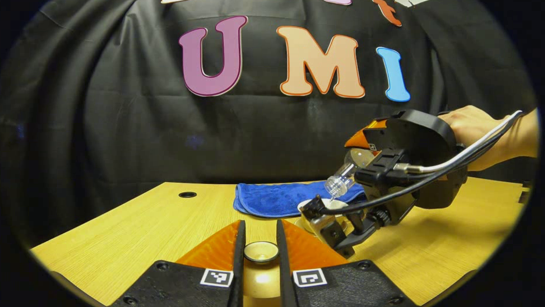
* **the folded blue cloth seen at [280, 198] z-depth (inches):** 16
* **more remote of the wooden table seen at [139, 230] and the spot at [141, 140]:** spot at [141, 140]
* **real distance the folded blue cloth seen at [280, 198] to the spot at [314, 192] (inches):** 4
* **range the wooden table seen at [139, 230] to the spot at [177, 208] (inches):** 5
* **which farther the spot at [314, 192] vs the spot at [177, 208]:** spot at [314, 192]
